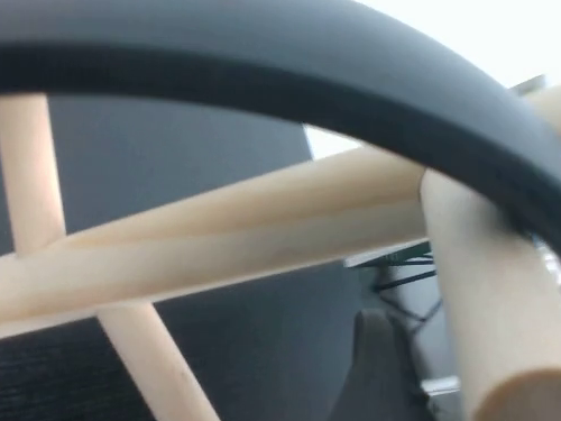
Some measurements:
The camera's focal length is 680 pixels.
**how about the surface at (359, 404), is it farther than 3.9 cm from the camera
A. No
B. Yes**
B. Yes

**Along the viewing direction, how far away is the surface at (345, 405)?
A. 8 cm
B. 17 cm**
A. 8 cm

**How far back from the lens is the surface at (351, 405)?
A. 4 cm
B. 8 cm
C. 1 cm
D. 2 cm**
B. 8 cm

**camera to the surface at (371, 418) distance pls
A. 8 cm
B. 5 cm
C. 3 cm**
A. 8 cm

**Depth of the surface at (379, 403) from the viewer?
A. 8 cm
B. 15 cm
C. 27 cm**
A. 8 cm

